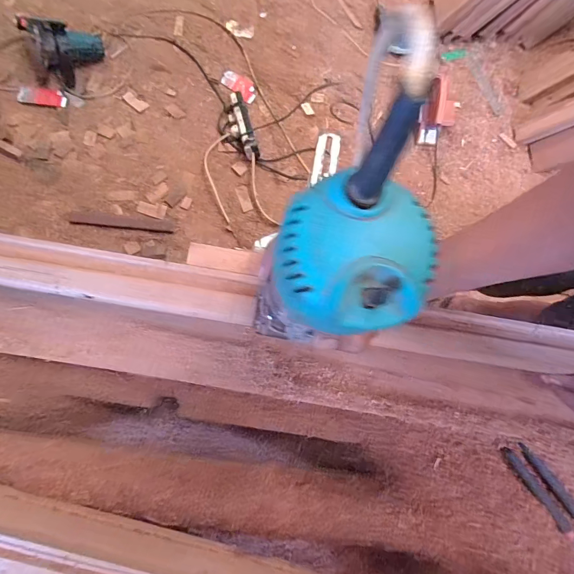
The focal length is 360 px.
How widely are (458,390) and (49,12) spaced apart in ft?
6.66

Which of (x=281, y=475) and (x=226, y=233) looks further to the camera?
(x=226, y=233)

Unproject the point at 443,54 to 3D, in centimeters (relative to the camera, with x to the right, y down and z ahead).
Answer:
(67.7, -100.5, 156.7)

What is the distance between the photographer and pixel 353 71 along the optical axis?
4.738ft

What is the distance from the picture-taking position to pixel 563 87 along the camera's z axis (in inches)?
52.76

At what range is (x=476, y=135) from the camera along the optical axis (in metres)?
1.38

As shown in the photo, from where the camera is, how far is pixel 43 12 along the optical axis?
4.904ft

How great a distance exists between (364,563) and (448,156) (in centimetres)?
130.8

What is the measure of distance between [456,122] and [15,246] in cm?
150.7

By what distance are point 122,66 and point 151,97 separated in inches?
7.30

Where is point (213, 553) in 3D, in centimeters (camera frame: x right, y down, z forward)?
(-7.2, 26.1, 35.4)

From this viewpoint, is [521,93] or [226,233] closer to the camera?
[226,233]

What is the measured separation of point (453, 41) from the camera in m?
1.54

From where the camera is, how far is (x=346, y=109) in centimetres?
137.9

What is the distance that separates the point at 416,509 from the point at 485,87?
5.304ft

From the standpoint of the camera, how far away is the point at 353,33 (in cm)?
151.6

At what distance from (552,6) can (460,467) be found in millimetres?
1857

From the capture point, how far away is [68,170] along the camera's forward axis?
1.21m

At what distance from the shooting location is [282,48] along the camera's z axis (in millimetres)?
1475

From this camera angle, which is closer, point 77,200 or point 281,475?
point 281,475

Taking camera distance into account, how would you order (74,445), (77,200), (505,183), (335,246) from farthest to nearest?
(505,183)
(77,200)
(74,445)
(335,246)

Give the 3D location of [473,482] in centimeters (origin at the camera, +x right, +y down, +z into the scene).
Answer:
(22.1, 23.2, 42.9)

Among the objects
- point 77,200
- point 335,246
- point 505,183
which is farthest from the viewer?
point 505,183
